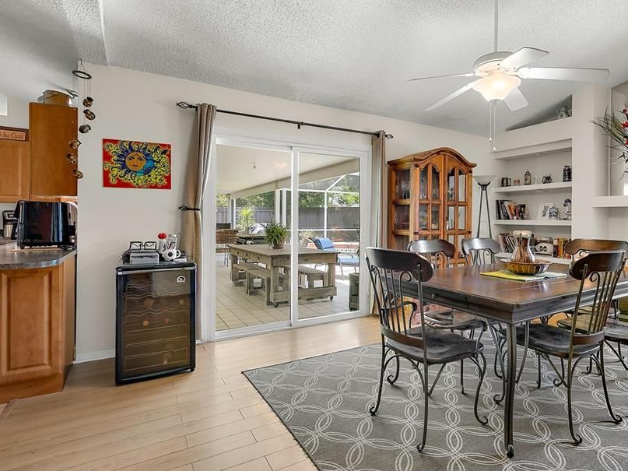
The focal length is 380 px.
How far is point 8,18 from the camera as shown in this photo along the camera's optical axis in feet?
9.29

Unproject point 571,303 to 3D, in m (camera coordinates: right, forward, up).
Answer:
(1.45, 2.02, -0.38)

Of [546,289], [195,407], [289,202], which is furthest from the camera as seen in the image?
[289,202]

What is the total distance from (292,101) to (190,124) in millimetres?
1100

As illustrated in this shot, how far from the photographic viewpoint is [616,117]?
13.8 feet

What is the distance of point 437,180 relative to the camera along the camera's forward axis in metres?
4.38

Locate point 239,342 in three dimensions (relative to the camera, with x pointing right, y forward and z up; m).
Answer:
(-0.70, 3.70, -1.02)

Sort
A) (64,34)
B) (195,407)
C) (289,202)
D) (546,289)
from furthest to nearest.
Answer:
(289,202)
(64,34)
(195,407)
(546,289)

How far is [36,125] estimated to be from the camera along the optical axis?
335cm

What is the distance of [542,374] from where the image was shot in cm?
276

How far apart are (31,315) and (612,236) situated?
18.9ft

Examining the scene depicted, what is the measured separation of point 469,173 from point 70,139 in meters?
4.26

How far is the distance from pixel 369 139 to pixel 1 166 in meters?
4.44

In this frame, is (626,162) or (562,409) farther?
(626,162)

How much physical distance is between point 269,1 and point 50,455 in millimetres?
3018

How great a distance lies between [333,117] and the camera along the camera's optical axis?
427cm

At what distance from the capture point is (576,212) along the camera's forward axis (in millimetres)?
4373

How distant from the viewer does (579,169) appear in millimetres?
4296

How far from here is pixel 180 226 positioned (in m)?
3.56

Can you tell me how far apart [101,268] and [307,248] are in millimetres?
1945

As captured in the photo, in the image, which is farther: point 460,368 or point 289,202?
point 289,202

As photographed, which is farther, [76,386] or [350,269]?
[350,269]

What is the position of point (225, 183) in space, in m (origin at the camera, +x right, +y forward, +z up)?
(-0.86, 3.79, 0.52)
